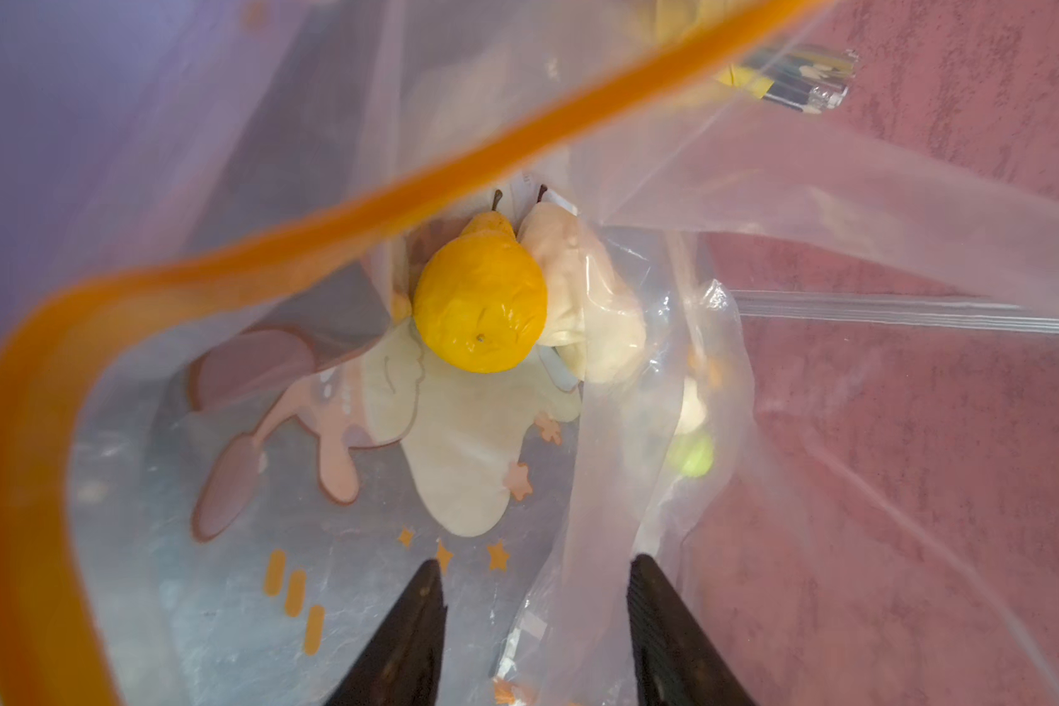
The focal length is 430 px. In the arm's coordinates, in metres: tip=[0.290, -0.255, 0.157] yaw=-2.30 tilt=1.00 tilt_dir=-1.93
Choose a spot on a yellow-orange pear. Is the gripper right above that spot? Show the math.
Yellow-orange pear: pixel (480, 301)
Spot straight below the gripper: (252, 436)
Offset right in the picture ≈ 0.085 m
Offset up in the picture ≈ 0.049 m
Picture right, in the arm's axes = (cos(yaw), sin(yaw)) = (cos(-2.30), sin(-2.30)) = (-0.666, -0.746)
Picture up, in the arm's axes = (-sin(yaw), cos(yaw)) = (0.746, -0.666)
Move = offset right × picture right + offset up × picture up = 0.085 × (-0.666, -0.746) + 0.049 × (0.746, -0.666) = (-0.020, -0.096) m
New position = tip + move = (0.290, -0.255) + (-0.020, -0.096) = (0.270, -0.351) m
Distance to move = √((-0.020)² + (-0.096)²) = 0.098 m
Lined up (within 0.02 m)? 0.098 ≥ 0.02, so no
